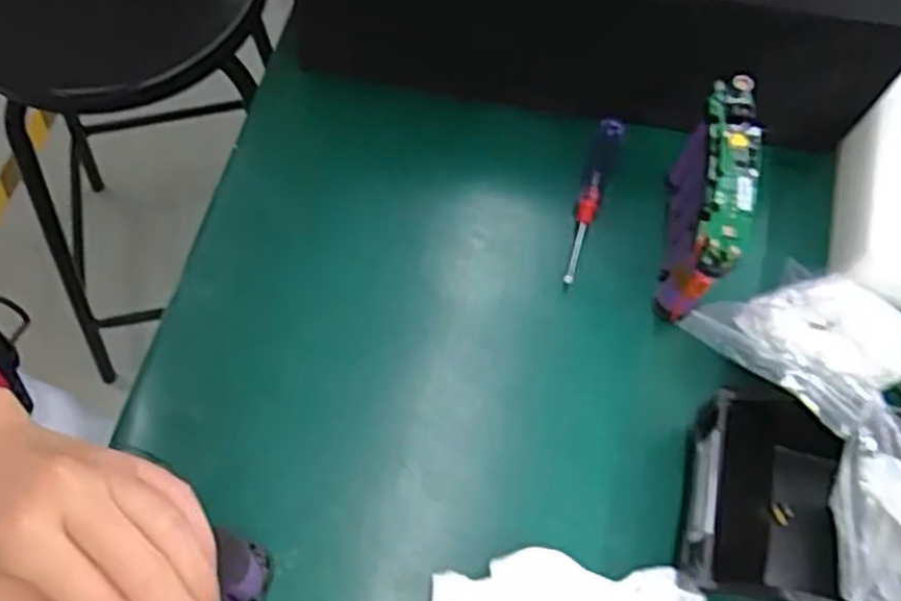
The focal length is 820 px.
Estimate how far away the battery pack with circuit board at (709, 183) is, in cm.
46.7
